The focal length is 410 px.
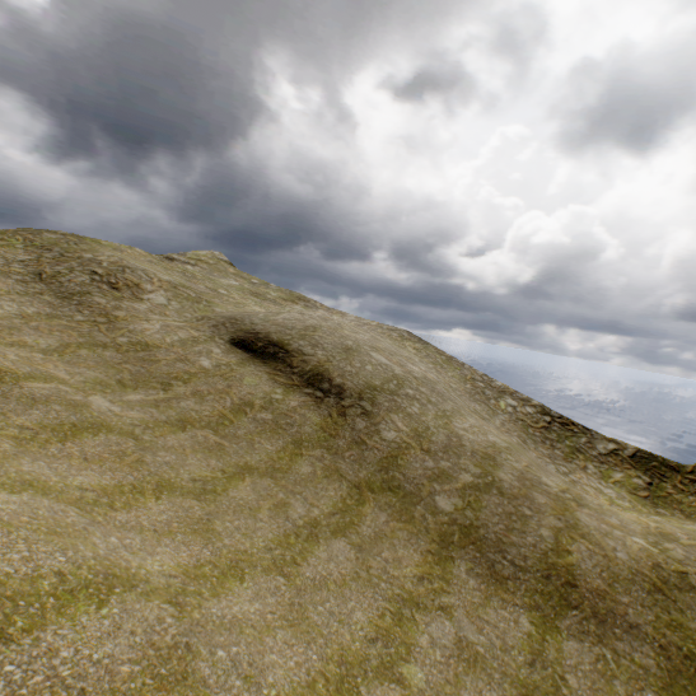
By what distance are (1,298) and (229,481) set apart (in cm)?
1465

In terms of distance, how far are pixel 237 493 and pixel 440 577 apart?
20.8 feet

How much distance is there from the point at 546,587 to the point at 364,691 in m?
7.41

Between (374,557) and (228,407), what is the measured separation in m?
8.34

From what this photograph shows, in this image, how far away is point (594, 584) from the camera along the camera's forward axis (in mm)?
12682

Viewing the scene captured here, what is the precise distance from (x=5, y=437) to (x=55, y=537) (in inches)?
175

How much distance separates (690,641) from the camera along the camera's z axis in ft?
37.6

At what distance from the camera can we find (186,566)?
8220 millimetres

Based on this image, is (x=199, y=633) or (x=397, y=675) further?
(x=397, y=675)

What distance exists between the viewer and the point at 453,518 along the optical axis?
14133mm

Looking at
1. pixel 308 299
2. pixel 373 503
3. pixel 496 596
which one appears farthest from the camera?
pixel 308 299

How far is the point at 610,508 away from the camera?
17673mm

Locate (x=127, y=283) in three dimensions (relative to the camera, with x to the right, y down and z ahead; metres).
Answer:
(-13.92, -4.10, 25.41)

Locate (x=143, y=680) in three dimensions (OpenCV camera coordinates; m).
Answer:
(-2.65, 4.28, 5.34)

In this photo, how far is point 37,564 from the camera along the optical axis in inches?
233

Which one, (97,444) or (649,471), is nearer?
(97,444)

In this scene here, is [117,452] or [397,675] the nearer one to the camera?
[397,675]

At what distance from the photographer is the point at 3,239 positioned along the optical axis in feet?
87.2

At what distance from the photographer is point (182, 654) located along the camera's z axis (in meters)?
5.98

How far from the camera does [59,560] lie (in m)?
6.20

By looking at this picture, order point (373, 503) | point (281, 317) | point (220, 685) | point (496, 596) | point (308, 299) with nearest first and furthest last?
point (220, 685)
point (496, 596)
point (373, 503)
point (281, 317)
point (308, 299)

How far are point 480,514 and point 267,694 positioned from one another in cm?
1009

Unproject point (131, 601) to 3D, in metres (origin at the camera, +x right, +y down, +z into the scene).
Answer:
(-3.31, 3.87, 6.30)
